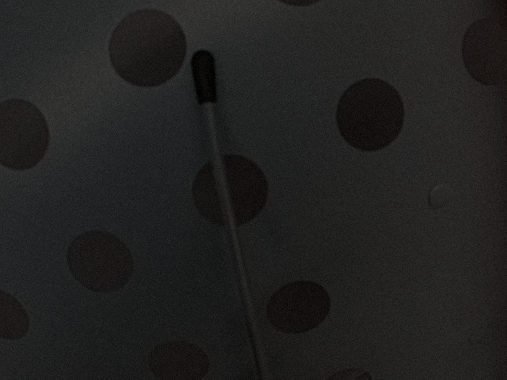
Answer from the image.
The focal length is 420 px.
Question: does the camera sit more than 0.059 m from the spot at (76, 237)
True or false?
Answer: true

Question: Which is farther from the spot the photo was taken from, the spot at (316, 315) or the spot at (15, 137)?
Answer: spot at (316, 315)

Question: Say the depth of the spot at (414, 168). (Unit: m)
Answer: 0.115

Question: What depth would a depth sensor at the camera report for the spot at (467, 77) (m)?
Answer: 0.109

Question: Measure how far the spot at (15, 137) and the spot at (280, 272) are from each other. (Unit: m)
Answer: 0.085

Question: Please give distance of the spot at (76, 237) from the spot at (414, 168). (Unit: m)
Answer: 0.099

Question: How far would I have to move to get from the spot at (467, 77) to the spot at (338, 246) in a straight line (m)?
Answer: 0.063

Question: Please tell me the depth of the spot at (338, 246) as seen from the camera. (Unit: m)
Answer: 0.120

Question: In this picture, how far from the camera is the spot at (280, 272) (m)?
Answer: 0.121

